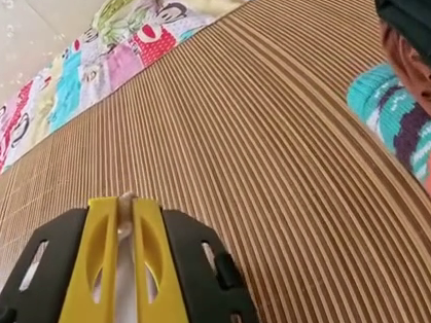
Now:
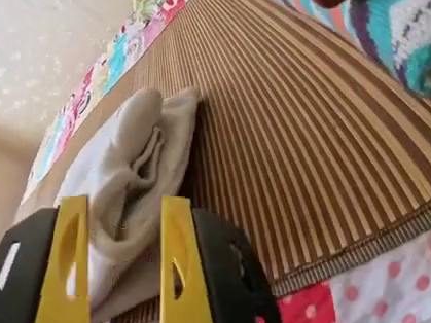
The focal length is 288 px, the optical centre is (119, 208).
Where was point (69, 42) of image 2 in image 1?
[10, 47]
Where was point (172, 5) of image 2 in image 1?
[153, 38]
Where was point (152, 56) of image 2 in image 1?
[131, 100]
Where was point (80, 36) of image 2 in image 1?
[25, 43]
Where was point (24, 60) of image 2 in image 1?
out of view
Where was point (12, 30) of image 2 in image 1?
out of view
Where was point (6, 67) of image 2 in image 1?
out of view
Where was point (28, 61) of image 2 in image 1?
out of view
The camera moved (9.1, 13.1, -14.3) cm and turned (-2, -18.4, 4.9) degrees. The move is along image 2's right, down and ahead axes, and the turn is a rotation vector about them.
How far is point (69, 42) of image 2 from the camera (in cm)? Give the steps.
Same point in image 1: (10, 47)
Lens distortion: too large to triangulate
Estimated depth ≈ 137.4 cm
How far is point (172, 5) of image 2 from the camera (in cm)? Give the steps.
Same point in image 1: (153, 38)
Lens distortion: too large to triangulate
Estimated depth ≈ 73.0 cm
